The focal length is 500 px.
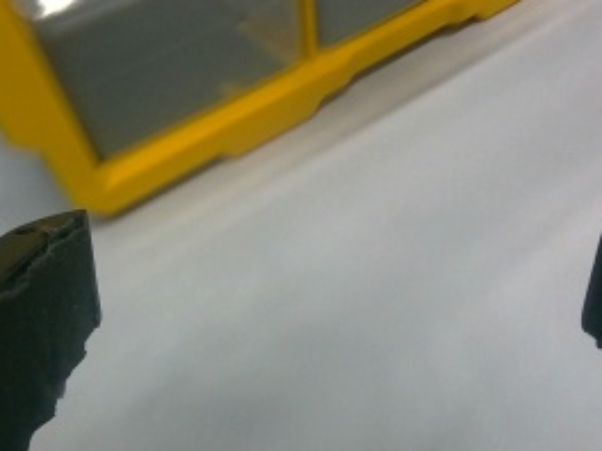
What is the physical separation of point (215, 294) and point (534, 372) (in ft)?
0.40

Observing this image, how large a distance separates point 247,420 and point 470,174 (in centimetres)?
14.8

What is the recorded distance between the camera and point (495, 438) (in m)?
0.16

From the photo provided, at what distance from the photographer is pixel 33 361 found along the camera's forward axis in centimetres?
6.9

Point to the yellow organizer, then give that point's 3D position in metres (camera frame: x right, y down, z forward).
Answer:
[188, 162], at (-0.053, -0.030, 0.233)

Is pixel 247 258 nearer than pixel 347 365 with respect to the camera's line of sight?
No

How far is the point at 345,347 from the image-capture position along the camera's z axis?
0.604 ft

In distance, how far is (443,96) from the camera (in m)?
0.27

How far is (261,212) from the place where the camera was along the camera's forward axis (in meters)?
0.23

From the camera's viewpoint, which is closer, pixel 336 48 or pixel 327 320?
pixel 327 320

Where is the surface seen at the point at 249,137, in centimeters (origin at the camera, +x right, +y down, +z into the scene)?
(-2.6, -4.4, 24.9)

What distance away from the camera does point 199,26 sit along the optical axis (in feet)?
0.66

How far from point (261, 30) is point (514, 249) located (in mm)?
147

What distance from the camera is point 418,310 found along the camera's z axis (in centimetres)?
19.1

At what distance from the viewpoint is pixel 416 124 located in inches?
10.25

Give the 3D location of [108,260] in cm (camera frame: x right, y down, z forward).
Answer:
(-8.6, 1.6, 21.9)

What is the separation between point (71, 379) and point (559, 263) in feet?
0.64

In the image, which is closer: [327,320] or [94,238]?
[327,320]
